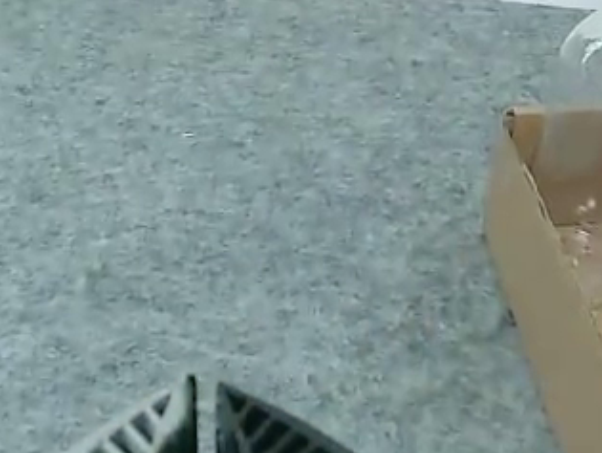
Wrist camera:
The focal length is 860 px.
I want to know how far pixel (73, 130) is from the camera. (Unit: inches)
Around 17.3 inches.
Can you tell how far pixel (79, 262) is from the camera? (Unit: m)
That's 0.382 meters.
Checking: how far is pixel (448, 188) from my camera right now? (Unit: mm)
About 409 millimeters.
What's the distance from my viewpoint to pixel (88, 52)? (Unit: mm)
It's 484 millimeters away.
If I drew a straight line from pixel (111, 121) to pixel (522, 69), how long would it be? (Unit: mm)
~222 millimeters
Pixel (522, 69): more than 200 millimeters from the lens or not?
yes
